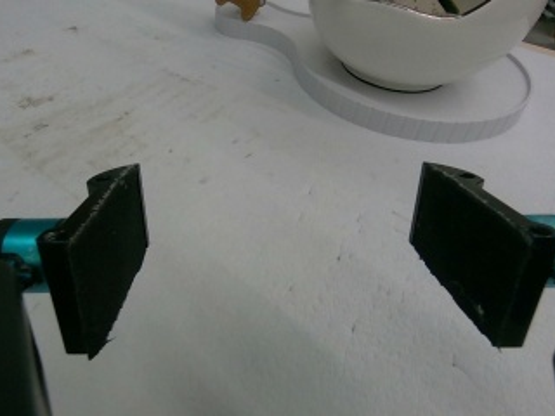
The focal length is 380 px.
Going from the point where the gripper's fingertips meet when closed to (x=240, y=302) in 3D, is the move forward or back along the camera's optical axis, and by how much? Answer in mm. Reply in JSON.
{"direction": "forward", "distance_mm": 39}

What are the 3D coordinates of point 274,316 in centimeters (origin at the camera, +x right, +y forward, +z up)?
(-0.1, 14.9, -4.3)

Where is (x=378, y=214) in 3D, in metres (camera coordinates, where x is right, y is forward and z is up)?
(0.050, 0.194, -0.003)

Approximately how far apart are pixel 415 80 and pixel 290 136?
0.084 m

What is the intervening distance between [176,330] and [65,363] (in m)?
0.040

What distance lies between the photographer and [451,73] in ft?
0.749

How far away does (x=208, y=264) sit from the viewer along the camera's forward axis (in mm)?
162

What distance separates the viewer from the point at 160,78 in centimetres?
26.4

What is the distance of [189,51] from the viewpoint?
296 millimetres

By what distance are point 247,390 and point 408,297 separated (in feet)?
0.253

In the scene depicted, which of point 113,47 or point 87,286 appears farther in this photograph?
point 113,47

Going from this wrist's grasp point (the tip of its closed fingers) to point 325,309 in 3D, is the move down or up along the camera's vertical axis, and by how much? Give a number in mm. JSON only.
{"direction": "down", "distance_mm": 34}

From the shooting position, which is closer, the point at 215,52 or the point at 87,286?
the point at 87,286

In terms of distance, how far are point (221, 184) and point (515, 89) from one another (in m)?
0.219

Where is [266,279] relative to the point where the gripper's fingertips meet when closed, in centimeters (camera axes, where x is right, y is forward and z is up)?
(-0.5, 4.8, -2.4)

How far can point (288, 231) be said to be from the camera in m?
0.179

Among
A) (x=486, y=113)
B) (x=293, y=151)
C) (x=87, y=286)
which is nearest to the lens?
(x=87, y=286)

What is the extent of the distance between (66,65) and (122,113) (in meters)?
0.082

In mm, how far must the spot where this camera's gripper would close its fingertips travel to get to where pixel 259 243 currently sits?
61

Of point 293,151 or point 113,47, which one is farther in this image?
point 113,47

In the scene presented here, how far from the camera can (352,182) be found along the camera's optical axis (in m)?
0.207

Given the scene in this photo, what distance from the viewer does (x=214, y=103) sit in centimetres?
24.9

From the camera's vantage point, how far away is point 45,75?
0.255 m

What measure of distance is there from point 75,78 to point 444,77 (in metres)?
0.244

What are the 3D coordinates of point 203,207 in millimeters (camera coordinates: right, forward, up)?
(-37, 185, 0)

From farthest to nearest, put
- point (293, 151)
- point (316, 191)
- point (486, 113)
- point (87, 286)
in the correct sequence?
1. point (486, 113)
2. point (293, 151)
3. point (316, 191)
4. point (87, 286)

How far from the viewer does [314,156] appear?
22.0 cm
